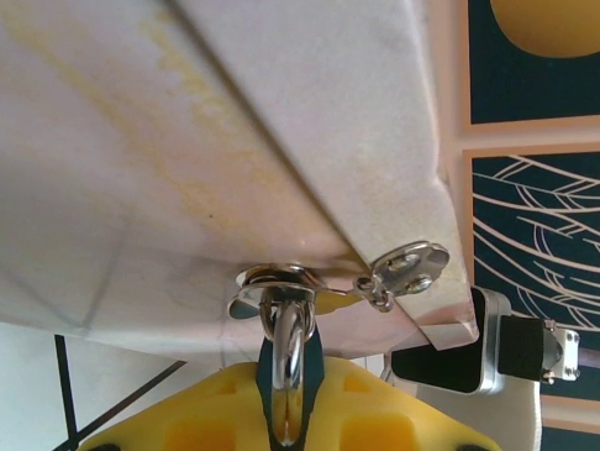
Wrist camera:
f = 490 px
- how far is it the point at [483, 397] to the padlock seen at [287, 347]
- 159 millimeters
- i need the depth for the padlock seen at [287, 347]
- 75 millimeters
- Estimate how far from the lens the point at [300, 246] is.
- 79 millimeters
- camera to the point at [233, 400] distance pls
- 77 millimeters
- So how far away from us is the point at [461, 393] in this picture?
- 195 millimeters
